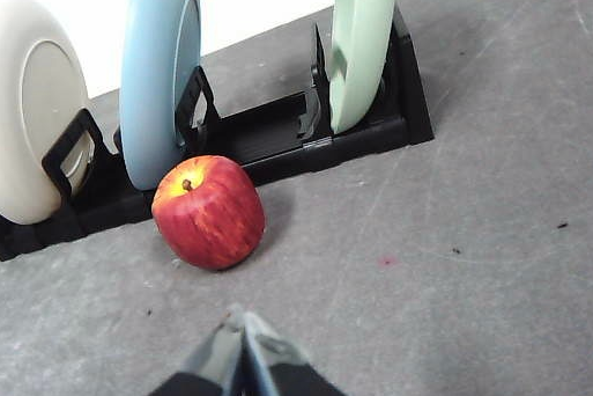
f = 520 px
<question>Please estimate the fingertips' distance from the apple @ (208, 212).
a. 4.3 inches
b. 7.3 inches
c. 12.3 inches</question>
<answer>b. 7.3 inches</answer>
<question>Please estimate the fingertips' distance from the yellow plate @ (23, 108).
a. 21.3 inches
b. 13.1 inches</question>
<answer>b. 13.1 inches</answer>
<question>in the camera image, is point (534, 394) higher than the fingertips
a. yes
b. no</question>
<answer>b. no</answer>
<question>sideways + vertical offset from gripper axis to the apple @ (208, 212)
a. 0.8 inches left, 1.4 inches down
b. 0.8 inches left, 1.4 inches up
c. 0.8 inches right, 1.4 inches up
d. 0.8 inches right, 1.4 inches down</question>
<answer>a. 0.8 inches left, 1.4 inches down</answer>
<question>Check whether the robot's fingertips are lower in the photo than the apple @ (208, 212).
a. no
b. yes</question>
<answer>b. yes</answer>
